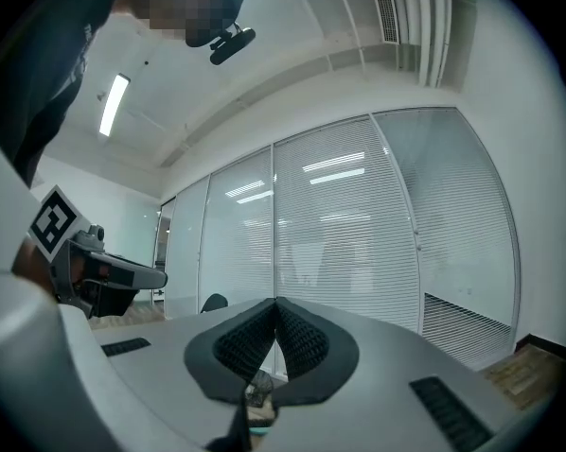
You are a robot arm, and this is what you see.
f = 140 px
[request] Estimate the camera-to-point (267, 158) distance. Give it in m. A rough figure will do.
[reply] 1.6 m
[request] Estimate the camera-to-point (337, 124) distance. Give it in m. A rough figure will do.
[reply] 1.3 m
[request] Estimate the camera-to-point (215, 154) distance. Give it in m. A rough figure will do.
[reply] 2.1 m
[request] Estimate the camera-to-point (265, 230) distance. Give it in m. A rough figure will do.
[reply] 1.3 m
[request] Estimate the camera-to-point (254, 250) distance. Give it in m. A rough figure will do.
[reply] 1.4 m
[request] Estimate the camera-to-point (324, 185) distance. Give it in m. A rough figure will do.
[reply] 1.2 m
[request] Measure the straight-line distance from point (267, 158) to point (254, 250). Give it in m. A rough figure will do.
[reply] 1.1 m
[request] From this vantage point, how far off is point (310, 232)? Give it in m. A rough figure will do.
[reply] 1.2 m
